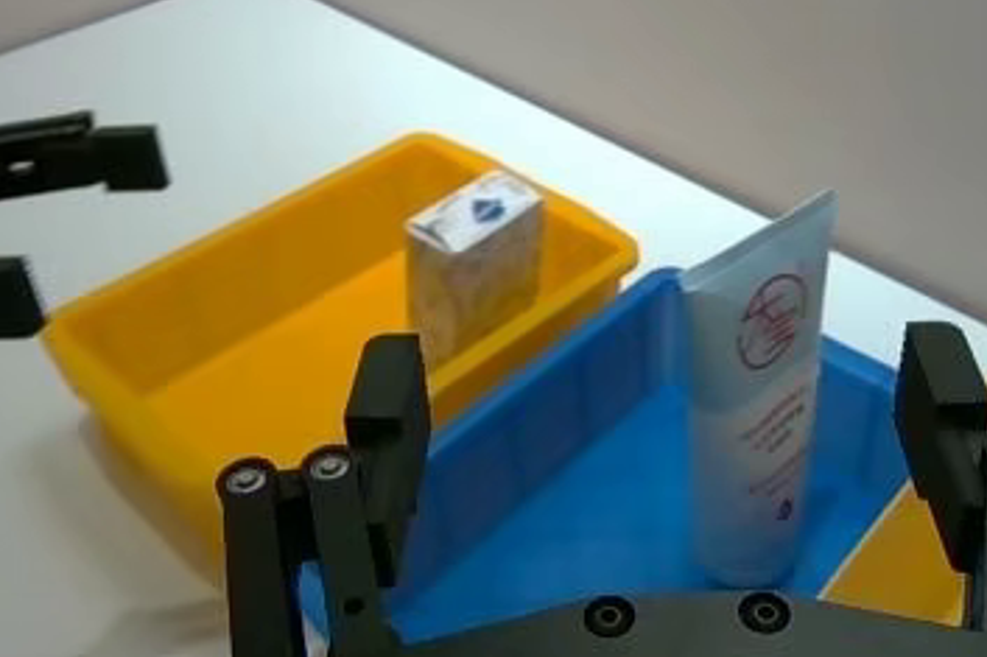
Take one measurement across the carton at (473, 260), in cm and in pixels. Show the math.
Real size: about 8.4 cm
Edge pixels: (409, 308), (546, 206)
Apparent size = sqrt((546 - 409)^2 + (308 - 206)^2) = 171 px
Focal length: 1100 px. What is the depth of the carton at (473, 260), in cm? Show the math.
Distance from the camera = focal length * real size / apparent size = 1100 * 8.4 / 171 = 54.0 cm
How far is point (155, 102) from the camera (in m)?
0.816
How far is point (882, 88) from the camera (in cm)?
58.8
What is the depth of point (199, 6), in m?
0.929
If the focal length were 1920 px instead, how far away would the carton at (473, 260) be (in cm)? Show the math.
Distance from the camera = focal length * real size / apparent size = 1920 * 8.4 / 171 = 94.3 cm
